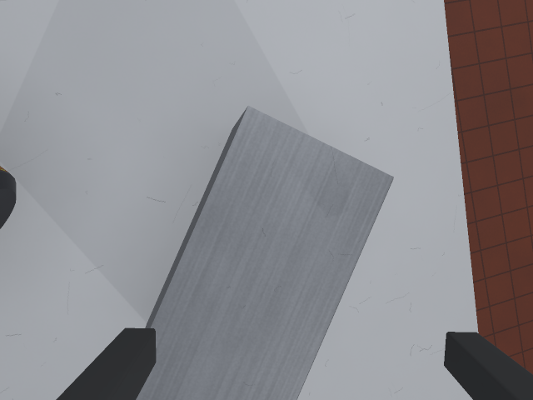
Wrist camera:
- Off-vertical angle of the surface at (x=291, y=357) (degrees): 90
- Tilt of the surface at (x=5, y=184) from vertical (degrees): 4
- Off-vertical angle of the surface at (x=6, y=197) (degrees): 0
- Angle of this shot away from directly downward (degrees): 11
